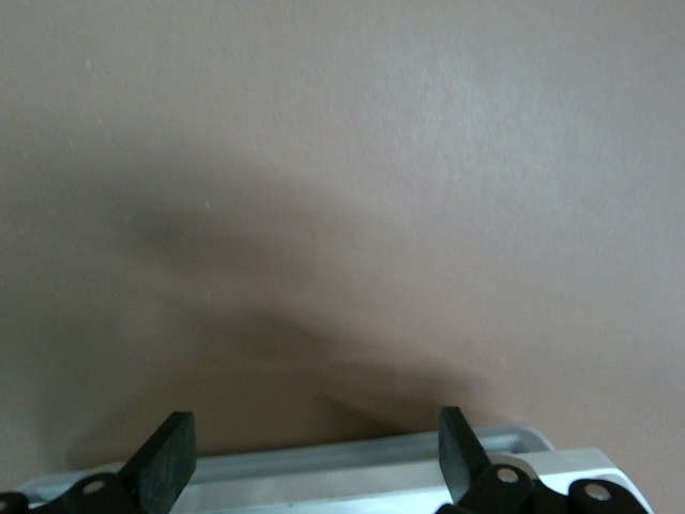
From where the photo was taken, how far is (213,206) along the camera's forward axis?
198mm

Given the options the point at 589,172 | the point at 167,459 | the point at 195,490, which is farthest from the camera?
the point at 589,172

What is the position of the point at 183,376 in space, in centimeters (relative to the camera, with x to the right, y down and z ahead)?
(-8.7, 6.1, 22.0)

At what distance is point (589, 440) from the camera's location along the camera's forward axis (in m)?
0.23

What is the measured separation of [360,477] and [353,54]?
0.575 ft

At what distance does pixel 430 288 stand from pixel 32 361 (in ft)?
0.69

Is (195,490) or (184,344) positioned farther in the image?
(184,344)

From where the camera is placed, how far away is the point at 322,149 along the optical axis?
7.59 inches

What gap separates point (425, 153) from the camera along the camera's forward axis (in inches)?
7.64

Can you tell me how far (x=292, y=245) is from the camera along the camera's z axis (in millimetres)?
204

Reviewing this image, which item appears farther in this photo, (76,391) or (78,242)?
(76,391)

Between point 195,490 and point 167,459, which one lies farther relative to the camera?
point 195,490

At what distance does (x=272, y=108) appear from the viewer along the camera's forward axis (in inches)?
7.40

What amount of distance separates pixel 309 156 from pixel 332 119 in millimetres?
20

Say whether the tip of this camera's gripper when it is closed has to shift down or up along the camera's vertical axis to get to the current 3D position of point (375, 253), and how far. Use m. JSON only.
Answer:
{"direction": "up", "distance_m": 0.066}

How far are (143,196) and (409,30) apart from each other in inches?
5.65

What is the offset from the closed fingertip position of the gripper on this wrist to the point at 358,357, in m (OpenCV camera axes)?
(0.017, -0.012, 0.055)

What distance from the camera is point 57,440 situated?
0.751 ft

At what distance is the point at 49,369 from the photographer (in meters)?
0.22

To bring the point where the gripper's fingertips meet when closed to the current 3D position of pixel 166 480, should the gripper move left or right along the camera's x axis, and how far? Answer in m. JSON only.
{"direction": "left", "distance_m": 0.045}

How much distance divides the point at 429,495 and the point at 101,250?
184 millimetres

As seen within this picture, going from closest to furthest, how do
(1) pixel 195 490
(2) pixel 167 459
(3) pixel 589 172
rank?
(2) pixel 167 459, (1) pixel 195 490, (3) pixel 589 172

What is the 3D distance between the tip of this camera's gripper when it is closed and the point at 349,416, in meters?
0.07

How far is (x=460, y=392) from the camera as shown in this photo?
22.5 centimetres

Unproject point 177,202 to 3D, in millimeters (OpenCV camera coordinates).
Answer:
(-81, -28, 198)

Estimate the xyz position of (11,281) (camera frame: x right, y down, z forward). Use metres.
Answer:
(-0.167, 0.010, 0.206)
